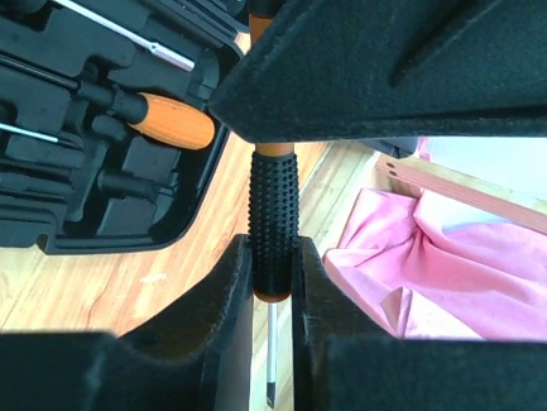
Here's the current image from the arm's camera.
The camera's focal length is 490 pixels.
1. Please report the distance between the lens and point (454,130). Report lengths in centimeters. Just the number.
9.1
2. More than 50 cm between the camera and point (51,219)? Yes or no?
No.
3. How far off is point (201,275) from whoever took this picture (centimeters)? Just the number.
43.0
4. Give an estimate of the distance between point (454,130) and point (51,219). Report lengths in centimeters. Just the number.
22.1
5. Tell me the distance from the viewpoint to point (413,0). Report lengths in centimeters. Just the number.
8.2
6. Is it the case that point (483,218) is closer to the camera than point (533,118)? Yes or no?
No.
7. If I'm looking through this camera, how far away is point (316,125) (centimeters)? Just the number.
9.8
